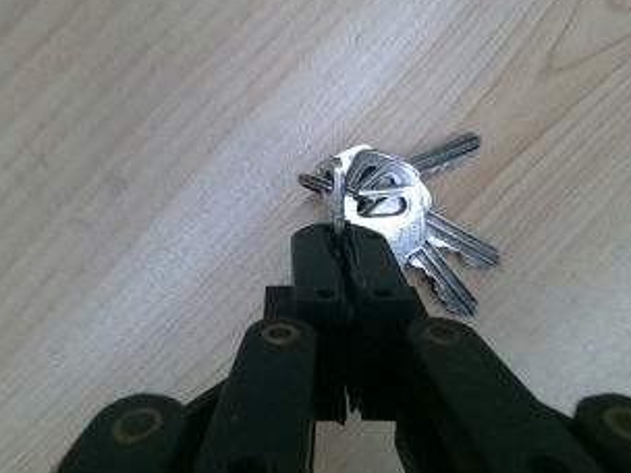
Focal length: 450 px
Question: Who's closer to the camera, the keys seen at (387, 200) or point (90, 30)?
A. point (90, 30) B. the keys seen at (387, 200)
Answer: B.

